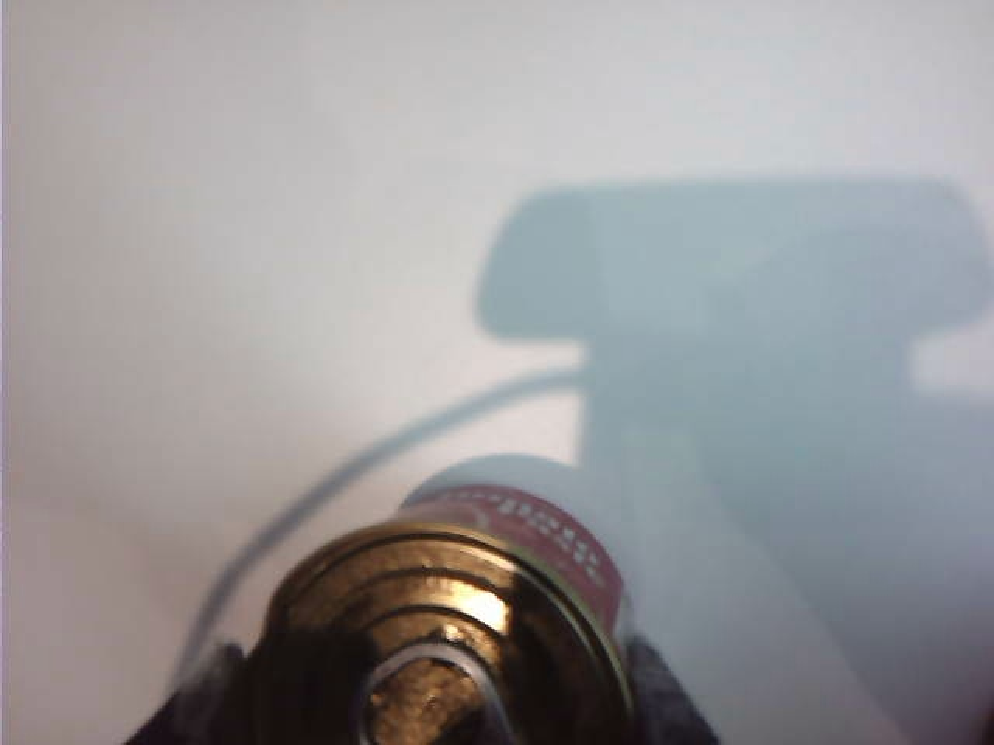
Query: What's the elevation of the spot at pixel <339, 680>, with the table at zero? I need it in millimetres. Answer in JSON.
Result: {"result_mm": 37}
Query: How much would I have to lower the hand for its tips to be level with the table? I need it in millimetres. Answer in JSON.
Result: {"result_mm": 33}
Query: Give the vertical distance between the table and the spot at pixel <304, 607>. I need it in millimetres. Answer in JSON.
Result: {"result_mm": 37}
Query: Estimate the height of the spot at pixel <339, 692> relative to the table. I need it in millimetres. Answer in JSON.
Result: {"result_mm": 37}
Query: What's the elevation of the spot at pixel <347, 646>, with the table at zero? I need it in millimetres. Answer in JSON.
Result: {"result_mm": 37}
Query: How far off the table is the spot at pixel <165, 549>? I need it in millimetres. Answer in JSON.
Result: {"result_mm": 0}
